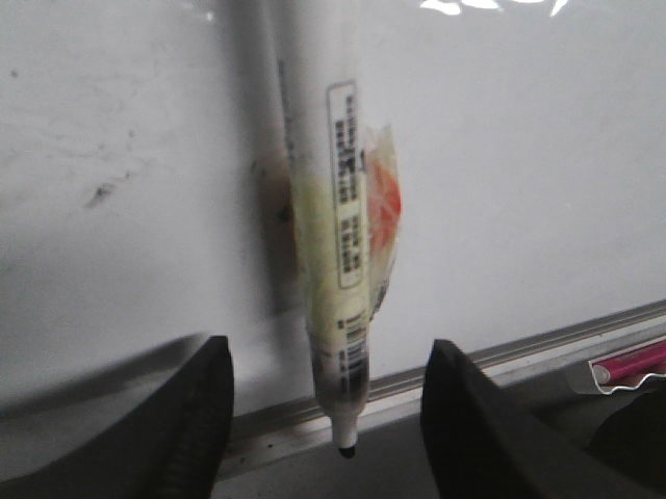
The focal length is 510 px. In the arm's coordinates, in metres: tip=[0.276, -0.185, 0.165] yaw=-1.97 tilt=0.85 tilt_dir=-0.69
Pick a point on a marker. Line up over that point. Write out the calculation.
Marker: pixel (344, 290)
Where the gripper would land: (331, 374)
Error right in the picture ≈ -0.004 m
Error up in the picture ≈ 0.015 m
Picture right, in the arm's axes = (cos(yaw), sin(yaw)) = (cos(-1.97), sin(-1.97)) = (-0.389, -0.921)
Picture up, in the arm's axes = (-sin(yaw), cos(yaw)) = (0.921, -0.389)
Move = error right · picture right + error up · picture up = -0.004 · (-0.389, -0.921) + 0.015 · (0.921, -0.389) = (0.015, -0.002) m
Goal = tip + move = (0.276, -0.185) + (0.015, -0.002) = (0.291, -0.187) m
Distance to move = √(0.015² + (-0.002)²) = 0.015 m
Lined up to begin with (within 0.02 m)? 0.015 < 0.02, so yes
